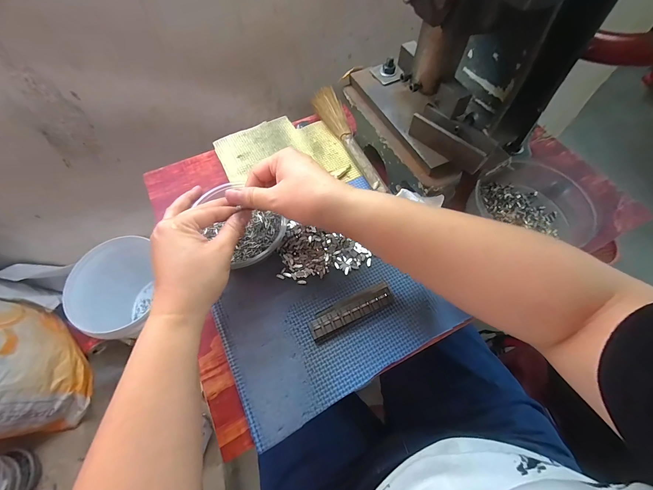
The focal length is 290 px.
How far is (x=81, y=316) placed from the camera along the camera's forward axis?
74.3cm

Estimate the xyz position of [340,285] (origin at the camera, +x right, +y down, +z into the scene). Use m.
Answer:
(0.016, 0.048, 0.346)

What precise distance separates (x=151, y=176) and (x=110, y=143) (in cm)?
24.7

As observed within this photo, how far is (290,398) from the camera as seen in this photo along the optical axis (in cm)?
29.0

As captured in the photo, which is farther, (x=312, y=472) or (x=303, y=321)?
(x=312, y=472)

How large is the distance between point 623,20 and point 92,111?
1.086 m

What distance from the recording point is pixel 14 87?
461 millimetres

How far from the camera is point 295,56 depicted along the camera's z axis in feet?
1.836

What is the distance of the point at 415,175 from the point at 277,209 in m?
0.173

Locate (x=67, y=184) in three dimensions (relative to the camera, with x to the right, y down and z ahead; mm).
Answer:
(-564, -132, 637)

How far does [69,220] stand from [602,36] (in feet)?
3.490

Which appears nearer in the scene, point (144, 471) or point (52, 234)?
point (144, 471)

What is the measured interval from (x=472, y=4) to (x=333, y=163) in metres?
0.234

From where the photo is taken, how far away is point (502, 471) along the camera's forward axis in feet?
0.921

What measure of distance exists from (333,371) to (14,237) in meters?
0.901

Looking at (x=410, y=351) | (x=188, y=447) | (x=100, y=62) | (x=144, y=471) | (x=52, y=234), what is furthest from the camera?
(x=52, y=234)

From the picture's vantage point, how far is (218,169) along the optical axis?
1.474ft

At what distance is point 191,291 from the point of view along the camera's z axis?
0.763 feet

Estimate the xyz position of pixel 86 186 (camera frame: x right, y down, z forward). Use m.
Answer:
(-0.535, -0.130, 0.651)

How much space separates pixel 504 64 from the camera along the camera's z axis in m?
0.338

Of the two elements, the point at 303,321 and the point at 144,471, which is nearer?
the point at 144,471

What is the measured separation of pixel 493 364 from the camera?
42.1cm

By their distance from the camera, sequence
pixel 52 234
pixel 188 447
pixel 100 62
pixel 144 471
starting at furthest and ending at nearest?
pixel 52 234 → pixel 100 62 → pixel 188 447 → pixel 144 471
